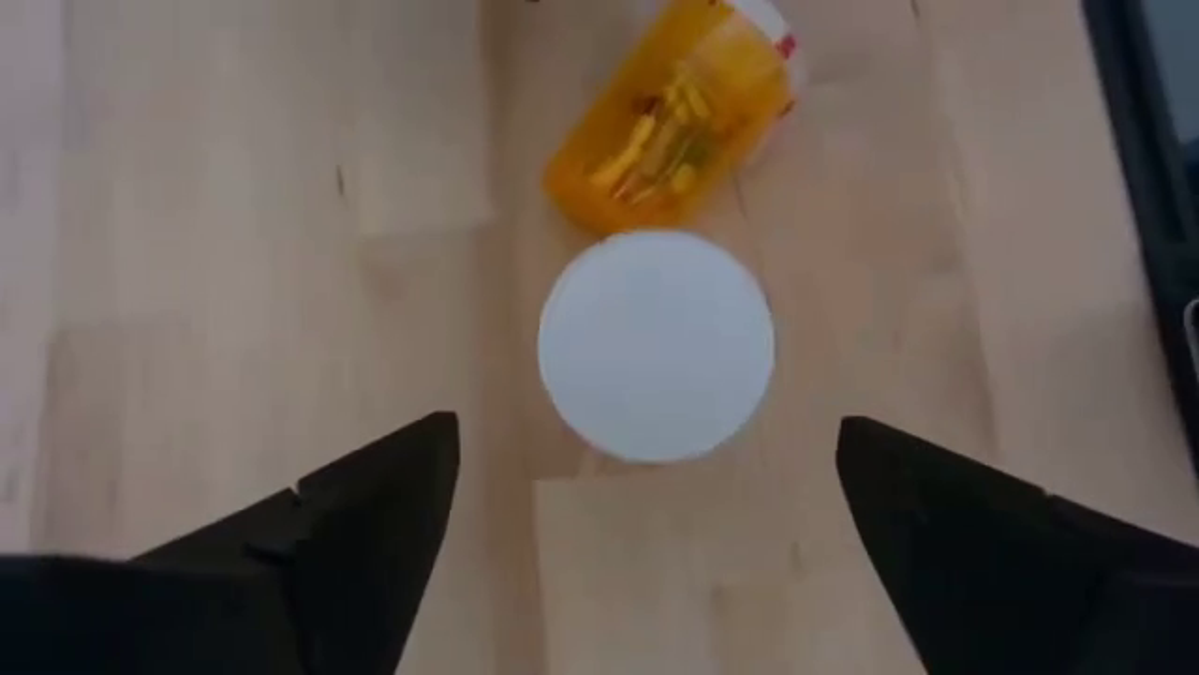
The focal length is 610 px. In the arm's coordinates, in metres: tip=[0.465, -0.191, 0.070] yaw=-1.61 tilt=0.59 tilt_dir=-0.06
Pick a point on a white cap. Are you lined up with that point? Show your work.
White cap: at (654, 345)
Spot straight below the gripper: (658, 450)
Gap right in the image ≈ -0.001 m
Gap up in the image ≈ 0.019 m
Image right, in the arm's axes = (cos(yaw), sin(yaw)) = (cos(-1.61), sin(-1.61)) = (-0.039, -0.999)
Image up, in the arm's axes = (-sin(yaw), cos(yaw)) = (0.999, -0.039)
Move = gap right * image right + gap up * image up = -0.001 * (-0.039, -0.999) + 0.019 * (0.999, -0.039) = (0.019, 0.000) m
Goal = tip + move = (0.465, -0.191) + (0.019, 0.000) = (0.484, -0.191) m
Distance to move = sqrt(0.019^2 + 0.000^2) = 0.019 m
Lined up (within 0.02 m)? 0.019 < 0.02, so yes
